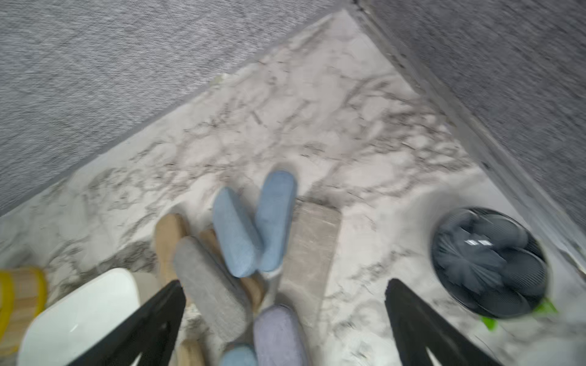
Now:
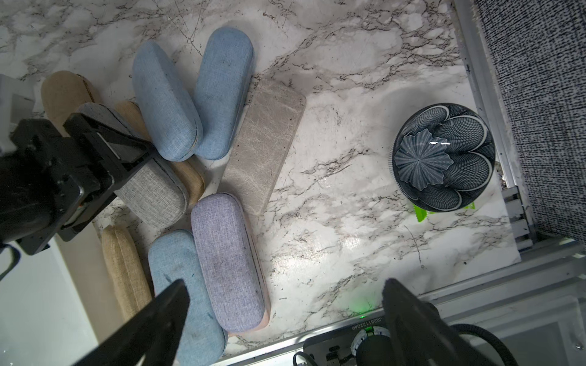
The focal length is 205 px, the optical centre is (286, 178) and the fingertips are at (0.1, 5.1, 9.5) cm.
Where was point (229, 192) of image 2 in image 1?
[285, 304]
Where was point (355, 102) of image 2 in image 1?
[385, 209]
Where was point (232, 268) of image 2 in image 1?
out of view
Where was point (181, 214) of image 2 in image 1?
[246, 326]
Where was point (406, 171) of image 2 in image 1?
[455, 272]
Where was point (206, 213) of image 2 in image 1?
[267, 326]
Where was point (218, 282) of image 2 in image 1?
out of view
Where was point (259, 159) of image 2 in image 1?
[308, 270]
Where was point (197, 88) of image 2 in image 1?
[256, 215]
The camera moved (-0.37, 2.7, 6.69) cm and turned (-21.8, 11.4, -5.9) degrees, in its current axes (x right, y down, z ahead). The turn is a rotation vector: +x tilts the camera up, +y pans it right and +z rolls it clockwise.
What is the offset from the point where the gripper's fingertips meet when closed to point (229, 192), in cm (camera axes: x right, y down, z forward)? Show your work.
Same point in image 1: (285, 304)
Lens distortion: small, but non-square pixels can throw off triangulation
Estimated depth ≈ 25.9 cm
Right of the camera = (x − centre x) × depth / focal length = (229 − 286) × 25.9 / 205 = -7.2 cm
Down from the camera = (y − centre y) × depth / focal length = (192 − 178) × 25.9 / 205 = 1.8 cm
Offset = (right, down, depth) − fingertips = (-7.2, 1.8, 25.9) − (0.1, 5.1, 9.5) = (-7.3, -3.3, 16.4) cm
Between the fingers? no
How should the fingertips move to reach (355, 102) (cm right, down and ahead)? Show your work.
Same point in image 1: (385, 209)
Lens distortion: small, but non-square pixels can throw off triangulation
Estimated depth ≈ 29.2 cm
Right of the camera ≈ 9.8 cm
Down from the camera ≈ -10.2 cm
Offset = (right, down, depth) − fingertips = (9.8, -10.2, 29.2) − (0.1, 5.1, 9.5) = (9.7, -15.3, 19.7) cm
Between the fingers? no
